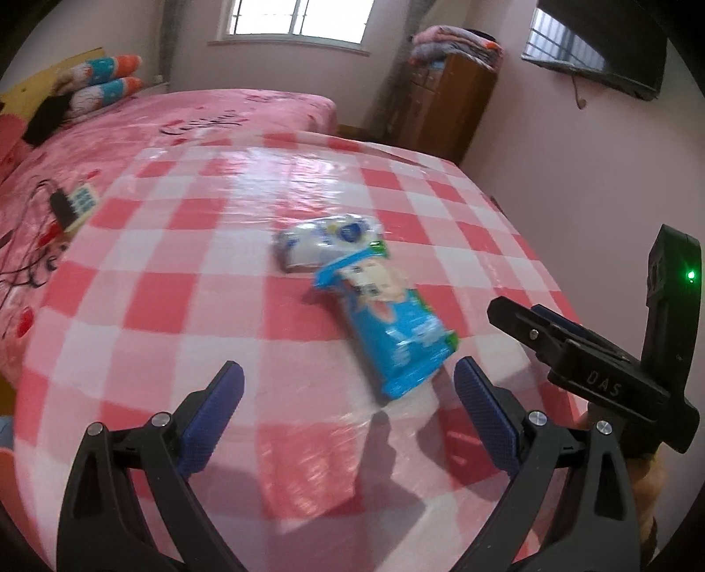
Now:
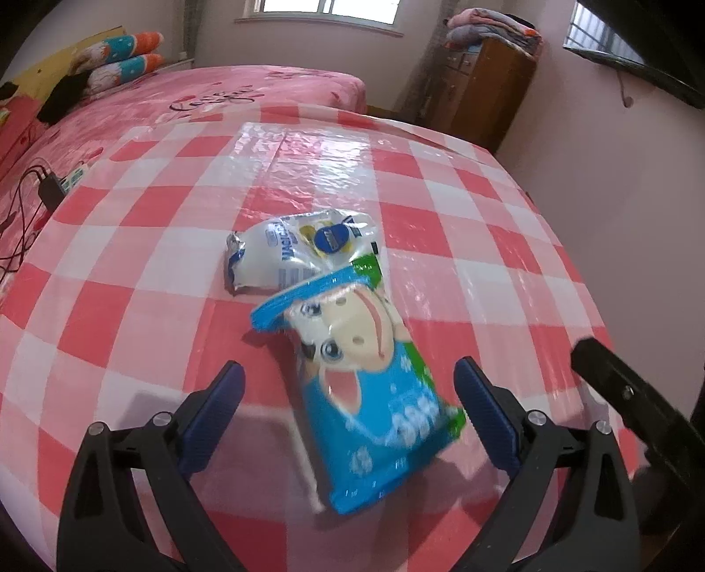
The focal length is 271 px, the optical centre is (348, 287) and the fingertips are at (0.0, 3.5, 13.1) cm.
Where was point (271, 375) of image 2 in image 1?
[325, 320]
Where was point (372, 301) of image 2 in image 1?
[388, 265]
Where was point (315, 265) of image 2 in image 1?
[343, 249]
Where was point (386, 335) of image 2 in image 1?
[401, 284]
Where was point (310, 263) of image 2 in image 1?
[339, 248]
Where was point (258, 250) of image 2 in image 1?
[306, 239]
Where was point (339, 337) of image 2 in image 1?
[376, 283]
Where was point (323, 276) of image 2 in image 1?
[352, 254]
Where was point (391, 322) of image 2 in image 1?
[402, 278]
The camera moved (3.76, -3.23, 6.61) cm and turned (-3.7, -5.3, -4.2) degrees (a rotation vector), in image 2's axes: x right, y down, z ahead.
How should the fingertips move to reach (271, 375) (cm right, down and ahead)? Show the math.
In image 1: (325, 320)
Lens distortion: small
Without the rotation = (325, 320) rotated by (3.7, 5.3, 4.2) degrees = (348, 301)
Shift in x = 348 - 271 = 77 px
Pixels from centre = 348 - 348 = 0 px
Depth = (focal length * move right - pixels from centre * move ahead) / shift = (271 * 3.76 - 0 * 6.61) / 77 = (1018.96 - 0) / 77 = 1018.96 / 77 = 13.2 cm
Right of the camera ~ -4.0 cm
Down from the camera ~ 4.6 cm
Offset = (right, down, depth) - fingertips = (-4.0, 4.6, 13.2) - (0.0, 3.5, 13.1) = (-4.0, 1.1, 0.1) cm
Between the fingers? maybe
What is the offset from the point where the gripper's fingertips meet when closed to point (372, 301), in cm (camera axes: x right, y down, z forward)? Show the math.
In image 1: (388, 265)
Lens distortion: small
Without the rotation = (388, 265) rotated by (3.7, 5.3, 4.2) degrees = (417, 251)
Shift in y = 251 - 301 = -50 px
Pixels from centre = 251 - 287 = -36 px
Depth = (focal length * move down - pixels from centre * move ahead) / shift = (271 * (-3.23) - (-36) * 6.61) / (-50) = (-875.33 - (-237.96)) / (-50) = -637.37 / (-50) = 12.7 cm
Right of the camera = (x - centre x) * depth / focal length = (372 - 348) * 12.7 / 271 = 1.1 cm
Down from the camera = (y - centre y) * depth / focal length = (301 - 287) * 12.7 / 271 = 0.7 cm
Offset = (right, down, depth) - fingertips = (1.1, 0.7, 12.7) - (0.0, 3.5, 13.1) = (1.1, -2.8, -0.4) cm
Between the fingers? no
